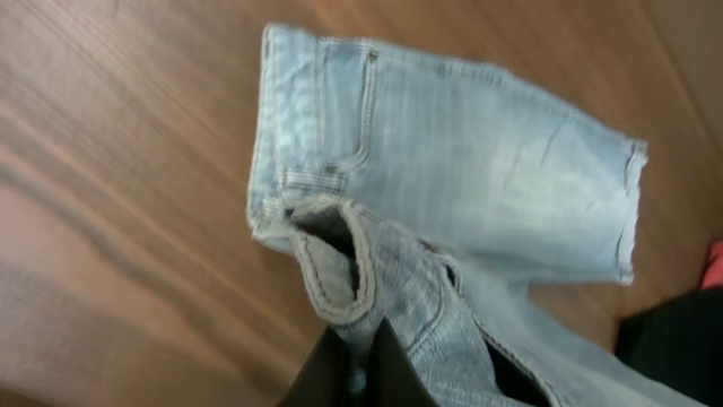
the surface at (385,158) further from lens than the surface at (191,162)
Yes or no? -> Yes
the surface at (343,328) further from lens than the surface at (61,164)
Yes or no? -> No
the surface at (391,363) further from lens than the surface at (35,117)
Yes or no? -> No
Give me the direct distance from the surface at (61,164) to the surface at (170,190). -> Around 6.5 cm
